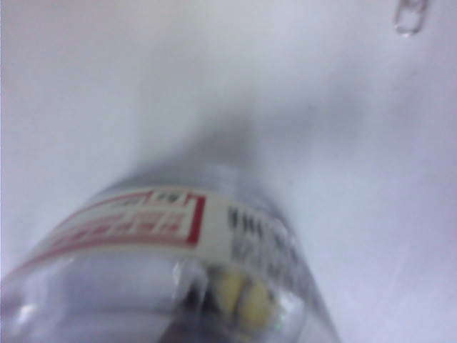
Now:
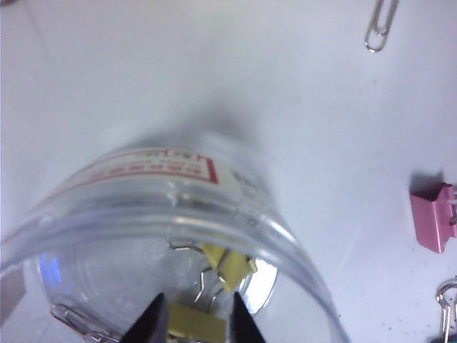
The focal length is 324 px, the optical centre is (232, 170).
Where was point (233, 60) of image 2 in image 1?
[225, 71]
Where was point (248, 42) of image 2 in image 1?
[240, 47]
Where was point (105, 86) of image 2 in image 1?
[83, 121]
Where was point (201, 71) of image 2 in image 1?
[188, 90]
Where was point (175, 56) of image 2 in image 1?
[156, 76]
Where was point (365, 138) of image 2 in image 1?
[406, 145]
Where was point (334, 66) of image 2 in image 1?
[356, 61]
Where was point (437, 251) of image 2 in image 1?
out of view
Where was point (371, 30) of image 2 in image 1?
[402, 8]
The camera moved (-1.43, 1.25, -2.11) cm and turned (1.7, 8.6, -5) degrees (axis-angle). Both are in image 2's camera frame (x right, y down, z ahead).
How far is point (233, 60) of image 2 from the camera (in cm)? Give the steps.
Same point in image 1: (225, 71)
Lens distortion: small
With the camera's turn undone = (225, 71) rotated by (-1.7, -8.6, 5) degrees = (184, 78)
Shift in x = 184 - 233 = -49 px
Pixels from centre = 184 - 232 = -48 px
Depth = (focal length * move right - pixels from centre * move ahead) / shift = (324 * (-1.43) - (-48) * (-2.11)) / (-49) = (-463.32 - 101.28) / (-49) = -564.6 / (-49) = 11.5 cm
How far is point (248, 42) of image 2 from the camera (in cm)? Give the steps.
Same point in image 1: (240, 47)
Lens distortion: small
With the camera's turn undone = (240, 47) rotated by (-1.7, -8.6, 5) degrees = (202, 56)
Shift in x = 202 - 248 = -46 px
Pixels from centre = 202 - 232 = -30 px
Depth = (focal length * move right - pixels from centre * move ahead) / shift = (324 * (-1.43) - (-30) * (-2.11)) / (-46) = (-463.32 - 63.3) / (-46) = -526.62 / (-46) = 11.4 cm
